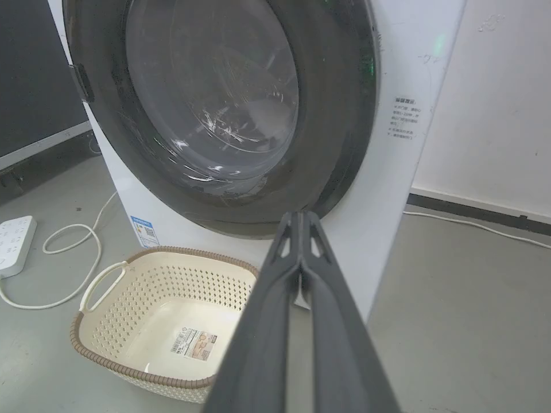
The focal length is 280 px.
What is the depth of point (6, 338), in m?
0.577
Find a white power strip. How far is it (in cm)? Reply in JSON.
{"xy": [3, 264], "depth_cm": 70.7}
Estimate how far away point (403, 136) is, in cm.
33.2
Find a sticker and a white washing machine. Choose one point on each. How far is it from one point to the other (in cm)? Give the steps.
Sticker: pixel (194, 340), depth ≈ 58.0 cm
White washing machine: pixel (260, 99), depth ≈ 42.4 cm
Gap across the image ≈ 47.0 cm
Depth gap = 58.0 − 42.4 = 15.6 cm
Straight-line distance = √(gap across the image² + depth gap²) = √(47.0² + 15.6²) = 49.5 cm
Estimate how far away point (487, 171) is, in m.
0.814
